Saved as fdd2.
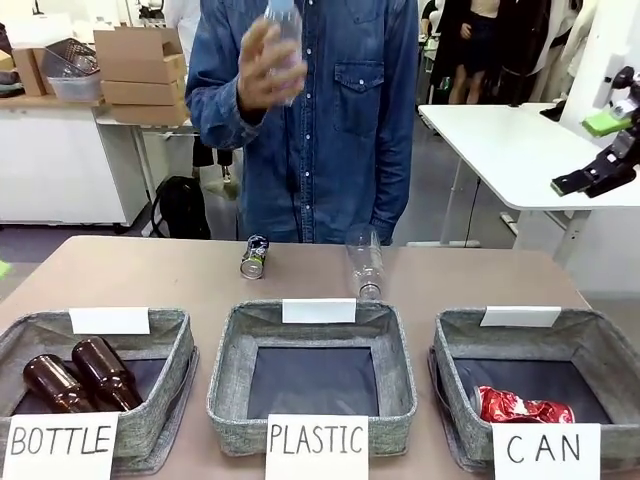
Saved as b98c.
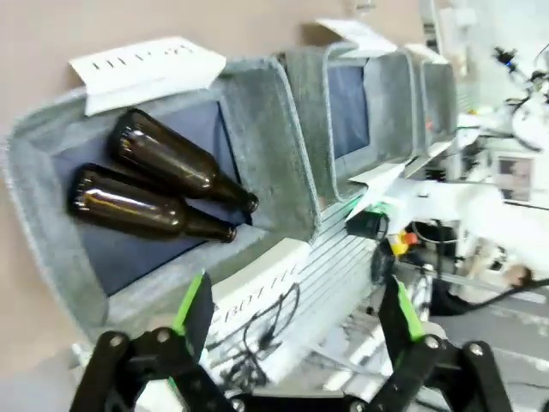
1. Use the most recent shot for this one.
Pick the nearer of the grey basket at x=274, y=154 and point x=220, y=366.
The grey basket at x=274, y=154.
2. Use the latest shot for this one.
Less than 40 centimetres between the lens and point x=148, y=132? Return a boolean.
True
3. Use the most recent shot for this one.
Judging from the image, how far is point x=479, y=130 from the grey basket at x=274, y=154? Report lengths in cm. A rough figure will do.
178 centimetres.
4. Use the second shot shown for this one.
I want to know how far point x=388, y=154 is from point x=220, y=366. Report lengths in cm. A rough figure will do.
57 centimetres.
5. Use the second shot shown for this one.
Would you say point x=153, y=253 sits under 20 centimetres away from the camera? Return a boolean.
False
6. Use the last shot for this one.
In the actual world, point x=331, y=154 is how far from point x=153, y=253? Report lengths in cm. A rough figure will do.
25 centimetres.
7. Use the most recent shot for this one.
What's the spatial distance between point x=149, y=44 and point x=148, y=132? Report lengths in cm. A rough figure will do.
11 centimetres.
